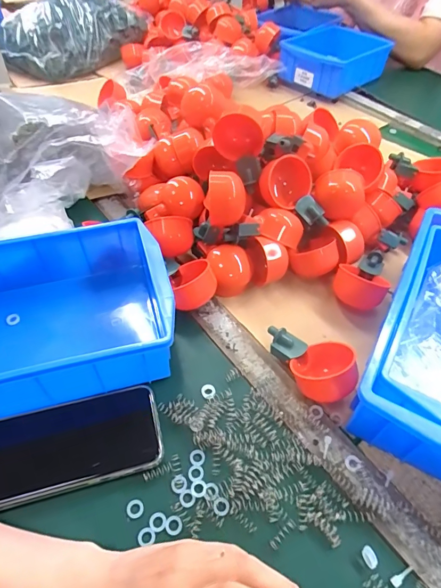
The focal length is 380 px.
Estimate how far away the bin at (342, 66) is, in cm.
92.2
